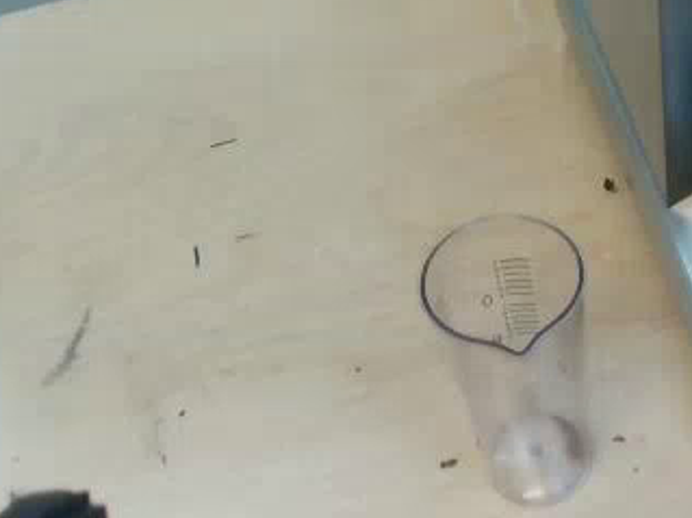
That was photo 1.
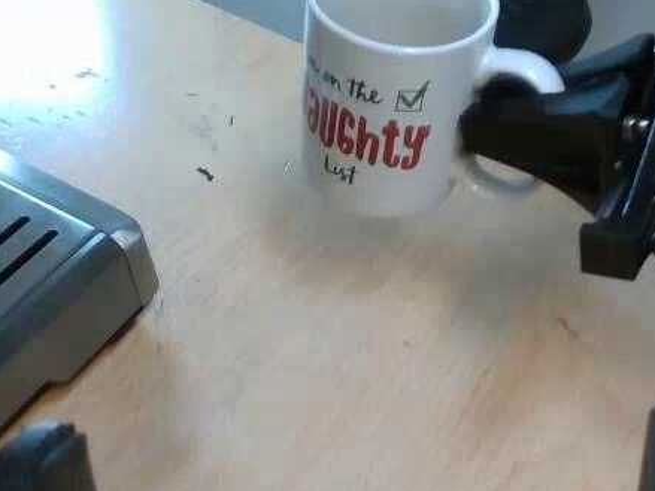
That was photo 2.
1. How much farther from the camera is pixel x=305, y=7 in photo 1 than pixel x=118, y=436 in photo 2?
26.1 cm
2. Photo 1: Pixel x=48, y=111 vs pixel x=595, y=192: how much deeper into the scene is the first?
10.4 cm
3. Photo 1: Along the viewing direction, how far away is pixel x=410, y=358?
52.4 cm
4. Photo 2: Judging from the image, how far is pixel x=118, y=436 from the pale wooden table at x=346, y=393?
11.1 cm
